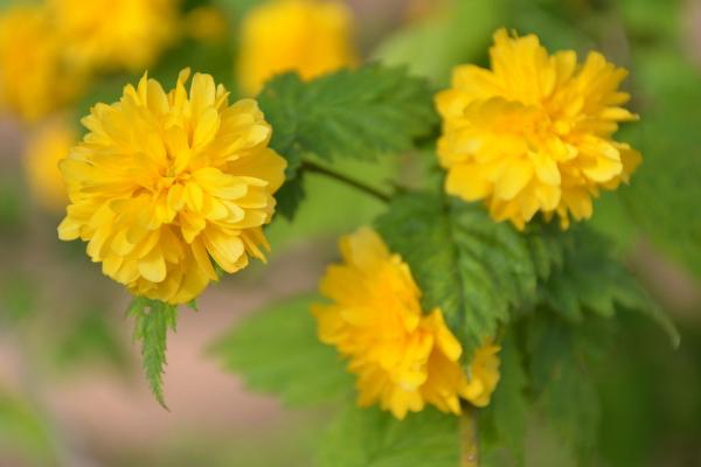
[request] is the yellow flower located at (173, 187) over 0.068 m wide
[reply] No.
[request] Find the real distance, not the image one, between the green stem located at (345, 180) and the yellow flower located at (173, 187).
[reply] 0.059 m.
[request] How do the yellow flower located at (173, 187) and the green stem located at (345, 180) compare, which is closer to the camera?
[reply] The yellow flower.
